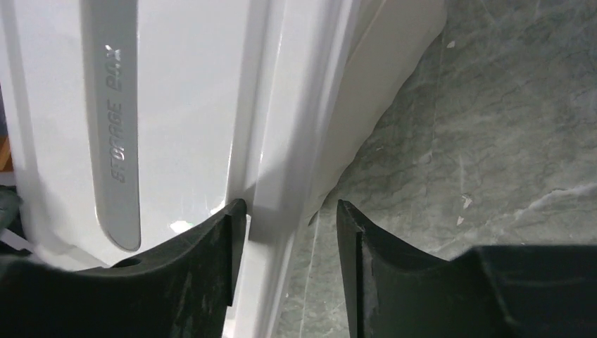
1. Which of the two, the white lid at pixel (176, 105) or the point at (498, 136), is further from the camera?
The point at (498, 136).
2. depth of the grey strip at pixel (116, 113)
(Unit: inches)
6.5 inches.
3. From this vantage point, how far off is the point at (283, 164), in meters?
0.127 meters.
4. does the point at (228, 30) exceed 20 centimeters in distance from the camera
No.
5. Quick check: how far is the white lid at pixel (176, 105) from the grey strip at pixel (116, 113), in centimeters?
4.2 centimeters.
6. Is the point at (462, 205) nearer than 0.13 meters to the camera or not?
No.
